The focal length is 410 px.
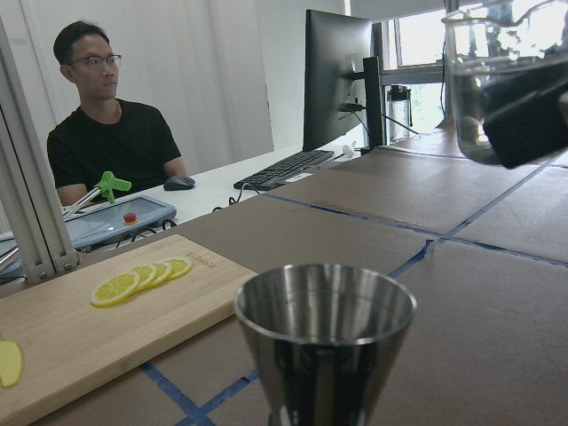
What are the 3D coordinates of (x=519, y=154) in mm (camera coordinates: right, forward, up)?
(83, 146, 21)

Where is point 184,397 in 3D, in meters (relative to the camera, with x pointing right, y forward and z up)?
(-0.083, 0.341, -0.150)

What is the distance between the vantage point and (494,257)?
1.628 feet

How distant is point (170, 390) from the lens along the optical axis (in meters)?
0.35

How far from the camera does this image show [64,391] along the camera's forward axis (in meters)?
0.34

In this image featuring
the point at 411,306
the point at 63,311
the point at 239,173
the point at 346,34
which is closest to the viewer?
the point at 411,306

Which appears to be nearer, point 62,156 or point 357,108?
point 357,108

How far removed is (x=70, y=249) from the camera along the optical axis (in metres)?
0.59

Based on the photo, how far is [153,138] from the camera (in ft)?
5.37

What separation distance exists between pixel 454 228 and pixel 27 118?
0.59m

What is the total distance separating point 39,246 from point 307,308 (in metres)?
0.54

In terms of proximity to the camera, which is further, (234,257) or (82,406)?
(234,257)

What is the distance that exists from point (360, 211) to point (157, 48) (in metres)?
2.38

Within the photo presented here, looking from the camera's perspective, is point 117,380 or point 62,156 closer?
point 117,380

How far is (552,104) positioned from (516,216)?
530mm

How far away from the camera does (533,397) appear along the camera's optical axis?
0.30 m

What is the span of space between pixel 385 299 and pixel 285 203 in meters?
0.65

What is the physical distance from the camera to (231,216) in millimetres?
747

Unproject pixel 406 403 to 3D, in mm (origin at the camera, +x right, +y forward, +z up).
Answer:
(91, 307, -140)

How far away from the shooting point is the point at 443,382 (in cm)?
32.3

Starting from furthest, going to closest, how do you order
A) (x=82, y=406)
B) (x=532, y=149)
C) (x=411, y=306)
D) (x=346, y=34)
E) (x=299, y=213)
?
(x=346, y=34) > (x=299, y=213) > (x=82, y=406) > (x=532, y=149) > (x=411, y=306)

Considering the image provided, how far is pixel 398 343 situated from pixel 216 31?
271.4cm

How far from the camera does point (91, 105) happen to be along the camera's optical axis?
1515 mm
